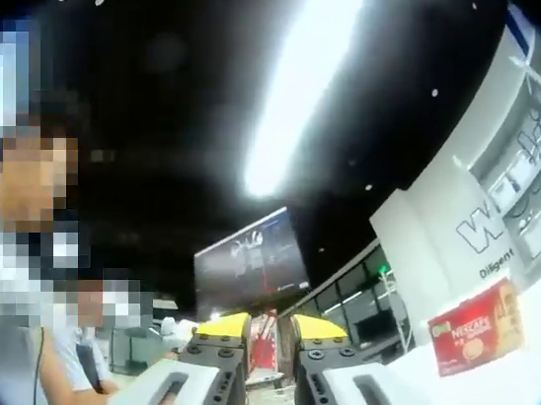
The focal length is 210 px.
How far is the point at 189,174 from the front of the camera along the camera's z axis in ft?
7.018

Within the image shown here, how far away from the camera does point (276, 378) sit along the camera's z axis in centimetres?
50.6

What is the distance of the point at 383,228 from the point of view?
2.762m

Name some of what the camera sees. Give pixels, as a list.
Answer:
- small red strip [265, 334]

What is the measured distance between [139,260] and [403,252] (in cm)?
409.6

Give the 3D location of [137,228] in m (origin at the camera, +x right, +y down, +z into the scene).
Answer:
(-1.874, 0.333, 2.512)

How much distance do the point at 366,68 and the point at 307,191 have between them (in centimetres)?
159.1

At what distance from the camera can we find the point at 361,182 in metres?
2.526

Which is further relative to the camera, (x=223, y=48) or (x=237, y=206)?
(x=237, y=206)

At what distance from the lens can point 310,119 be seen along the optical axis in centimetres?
188.2

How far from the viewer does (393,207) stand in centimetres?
263.6

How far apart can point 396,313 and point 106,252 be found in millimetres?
4466

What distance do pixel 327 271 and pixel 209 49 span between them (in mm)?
4355

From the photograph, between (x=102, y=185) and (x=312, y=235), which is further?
(x=312, y=235)

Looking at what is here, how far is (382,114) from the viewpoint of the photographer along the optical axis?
1850 mm

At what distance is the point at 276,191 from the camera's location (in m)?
2.477

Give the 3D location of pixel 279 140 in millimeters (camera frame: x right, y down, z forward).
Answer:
(84, -559, 1820)

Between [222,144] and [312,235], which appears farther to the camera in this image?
[312,235]
